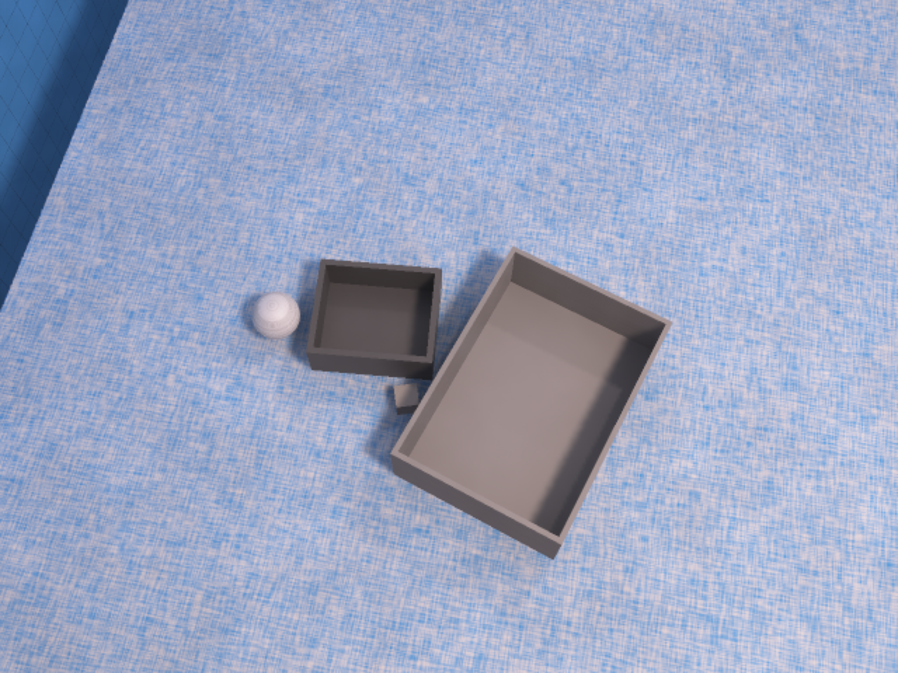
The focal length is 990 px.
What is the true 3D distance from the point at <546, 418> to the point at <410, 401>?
11 cm

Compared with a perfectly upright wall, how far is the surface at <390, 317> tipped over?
90°

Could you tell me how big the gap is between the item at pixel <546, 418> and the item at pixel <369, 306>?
1 cm

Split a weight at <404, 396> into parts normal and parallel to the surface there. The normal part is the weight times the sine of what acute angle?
90°

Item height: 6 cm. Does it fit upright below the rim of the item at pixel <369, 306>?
no

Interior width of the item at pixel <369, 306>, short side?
7 cm

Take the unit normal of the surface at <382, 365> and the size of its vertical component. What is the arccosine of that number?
89°

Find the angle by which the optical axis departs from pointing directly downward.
24°

